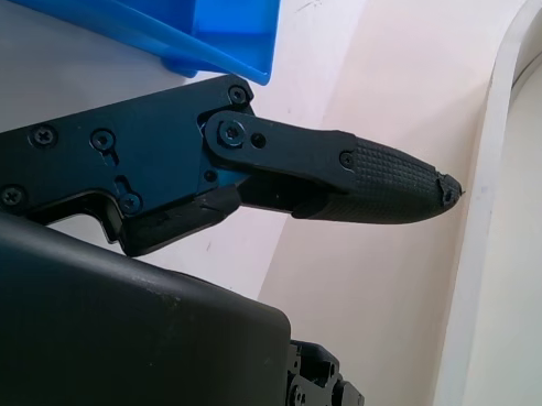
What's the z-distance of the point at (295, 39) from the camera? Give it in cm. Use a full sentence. The range from the camera to the point at (295, 39) is 46.8cm.
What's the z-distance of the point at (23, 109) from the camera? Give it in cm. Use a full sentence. The range from the camera to the point at (23, 109) is 20.7cm.
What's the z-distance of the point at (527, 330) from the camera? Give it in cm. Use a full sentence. The range from the camera to the point at (527, 330) is 64.6cm.
